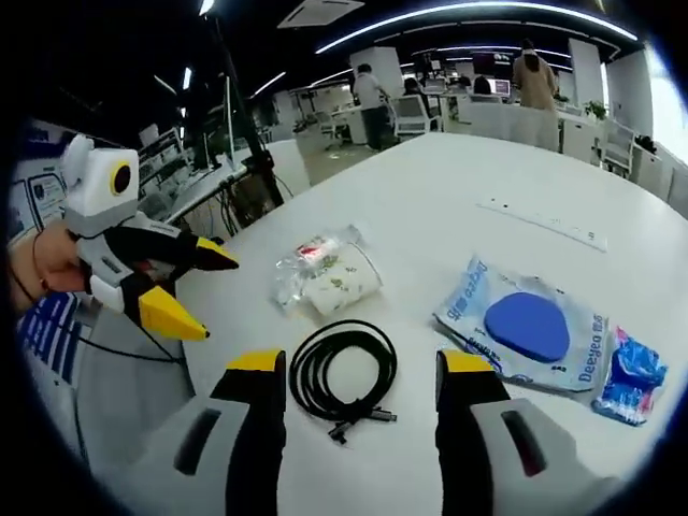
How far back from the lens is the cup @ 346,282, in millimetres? 254 millimetres
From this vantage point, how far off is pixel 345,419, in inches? 6.4 inches
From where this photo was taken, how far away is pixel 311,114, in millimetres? 4755 millimetres
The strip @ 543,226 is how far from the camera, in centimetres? 30.3 centimetres
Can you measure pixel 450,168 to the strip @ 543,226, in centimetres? 32.9 centimetres
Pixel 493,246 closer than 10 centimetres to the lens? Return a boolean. false
